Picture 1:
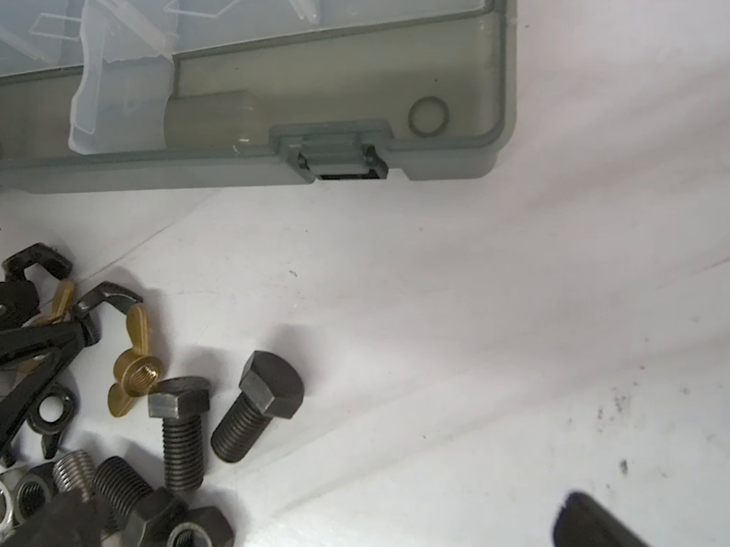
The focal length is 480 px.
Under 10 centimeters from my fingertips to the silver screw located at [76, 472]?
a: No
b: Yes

a

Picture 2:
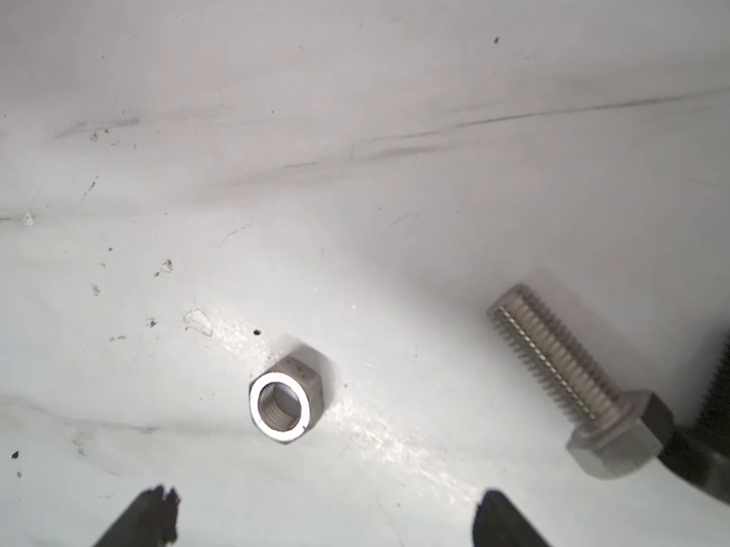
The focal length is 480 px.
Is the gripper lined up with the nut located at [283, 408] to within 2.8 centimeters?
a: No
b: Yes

a

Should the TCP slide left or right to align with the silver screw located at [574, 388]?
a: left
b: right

b

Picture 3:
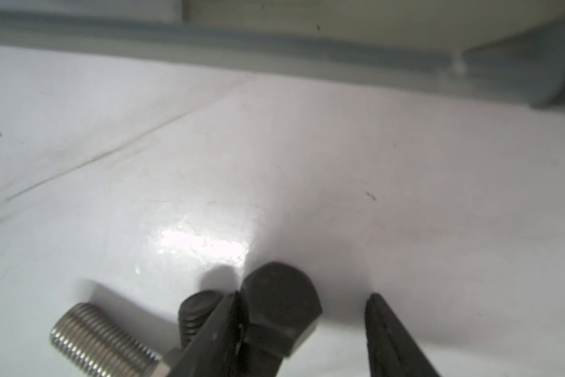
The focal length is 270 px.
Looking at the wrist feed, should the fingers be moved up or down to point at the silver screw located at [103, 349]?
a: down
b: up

a

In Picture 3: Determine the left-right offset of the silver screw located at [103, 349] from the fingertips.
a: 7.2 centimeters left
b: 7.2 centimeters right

a

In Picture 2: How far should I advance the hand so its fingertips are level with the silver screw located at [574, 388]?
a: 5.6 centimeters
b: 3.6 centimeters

b

